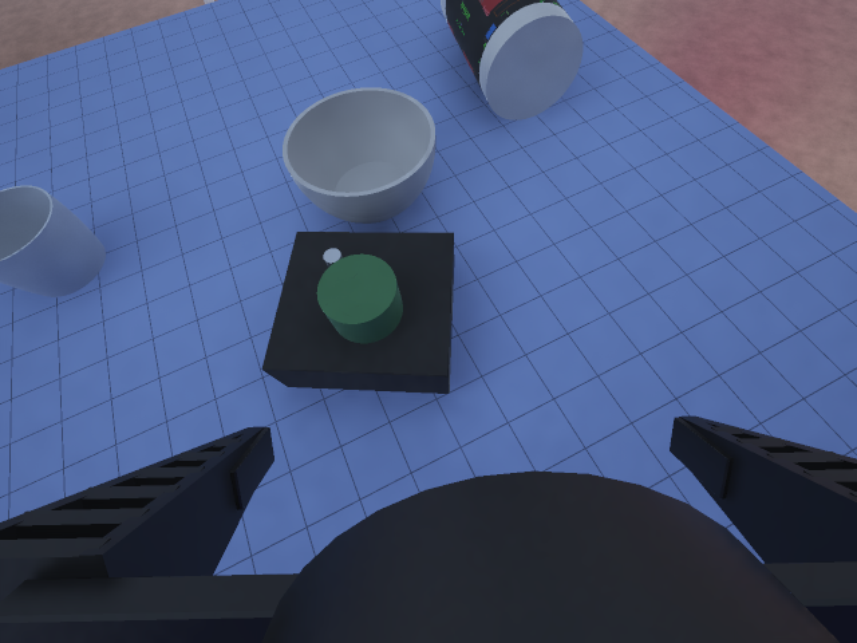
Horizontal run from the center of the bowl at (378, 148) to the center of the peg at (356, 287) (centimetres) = 10
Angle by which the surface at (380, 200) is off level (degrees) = 85
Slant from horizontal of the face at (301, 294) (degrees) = 0
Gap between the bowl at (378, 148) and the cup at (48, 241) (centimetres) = 13
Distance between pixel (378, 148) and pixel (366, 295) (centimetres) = 15
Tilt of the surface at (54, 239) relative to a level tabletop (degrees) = 88
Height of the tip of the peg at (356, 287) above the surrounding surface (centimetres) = 2
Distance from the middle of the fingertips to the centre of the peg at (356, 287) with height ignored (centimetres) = 8
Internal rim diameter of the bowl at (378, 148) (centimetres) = 8
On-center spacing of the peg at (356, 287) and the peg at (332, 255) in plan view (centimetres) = 3
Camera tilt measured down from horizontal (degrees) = 65
